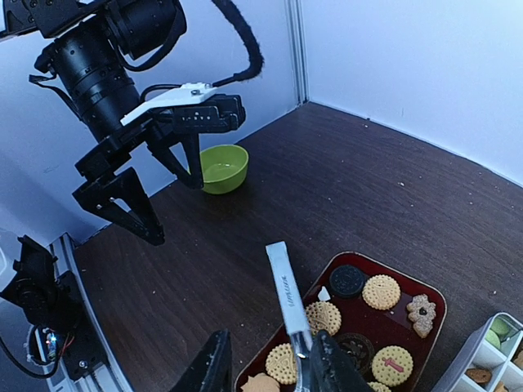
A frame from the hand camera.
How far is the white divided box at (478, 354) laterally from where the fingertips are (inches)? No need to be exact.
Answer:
Right by 9 inches
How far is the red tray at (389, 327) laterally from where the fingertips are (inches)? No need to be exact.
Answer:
Right by 6 inches
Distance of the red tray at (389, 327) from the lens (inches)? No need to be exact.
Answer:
~11 inches
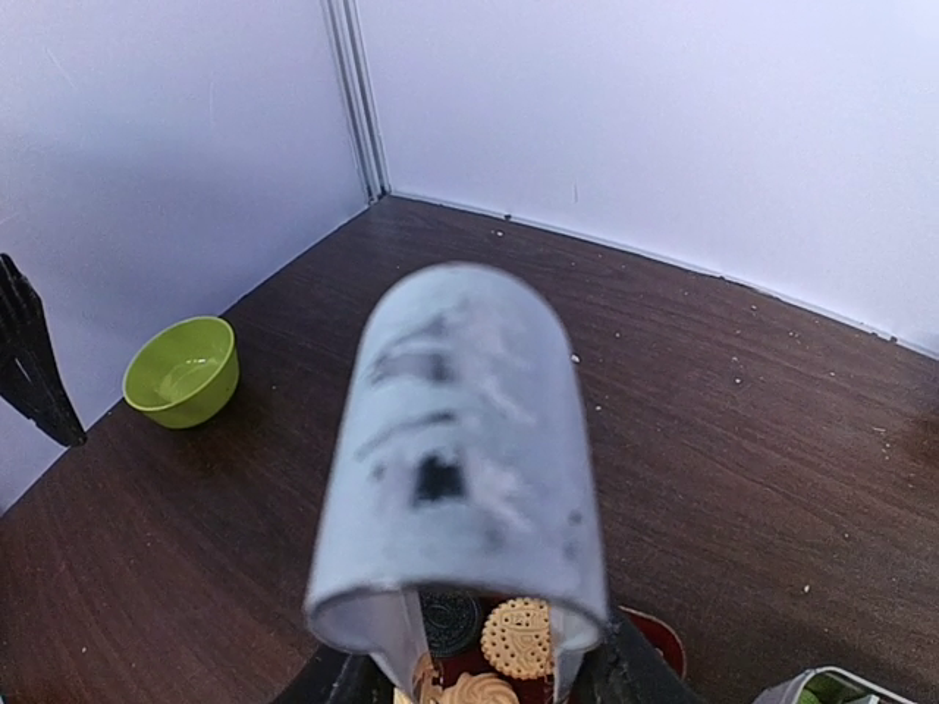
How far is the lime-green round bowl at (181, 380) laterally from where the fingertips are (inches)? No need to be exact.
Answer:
Left by 11 inches
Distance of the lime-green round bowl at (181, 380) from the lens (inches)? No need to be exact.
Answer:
~16 inches
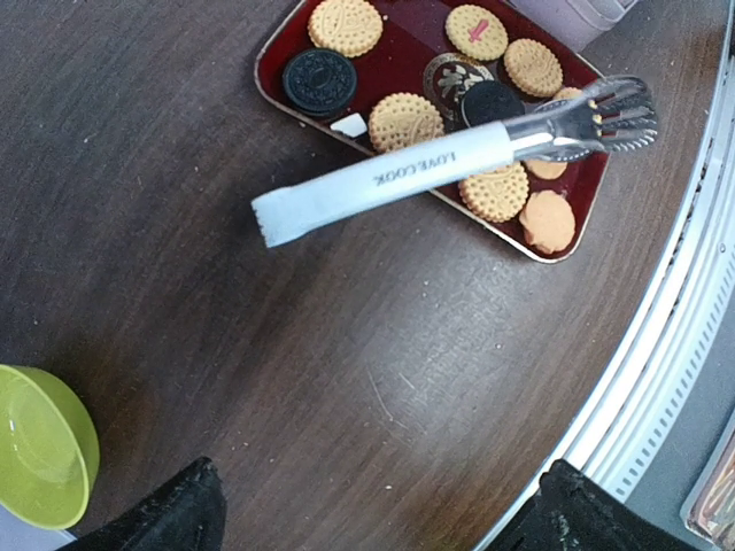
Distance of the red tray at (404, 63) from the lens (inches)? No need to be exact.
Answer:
~9 inches
